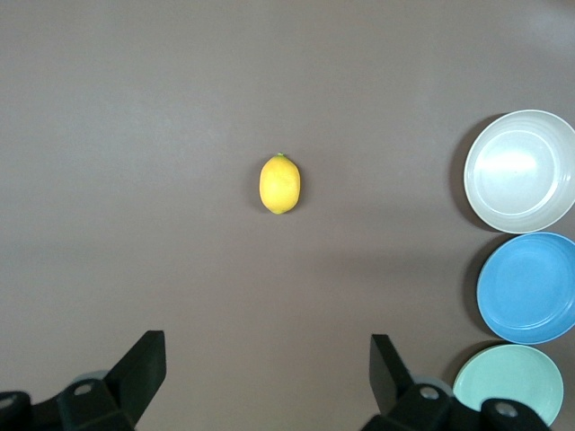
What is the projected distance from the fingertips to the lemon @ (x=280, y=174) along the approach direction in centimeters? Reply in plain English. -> 35.6 cm ahead.
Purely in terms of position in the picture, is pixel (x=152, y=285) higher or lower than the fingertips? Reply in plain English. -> In the picture, pixel (x=152, y=285) appears higher than the fingertips.
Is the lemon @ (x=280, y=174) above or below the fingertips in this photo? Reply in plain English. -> In the photo, the lemon @ (x=280, y=174) is above the fingertips.
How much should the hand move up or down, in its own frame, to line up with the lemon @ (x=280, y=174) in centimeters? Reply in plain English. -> Around 9.7 cm up, I think.
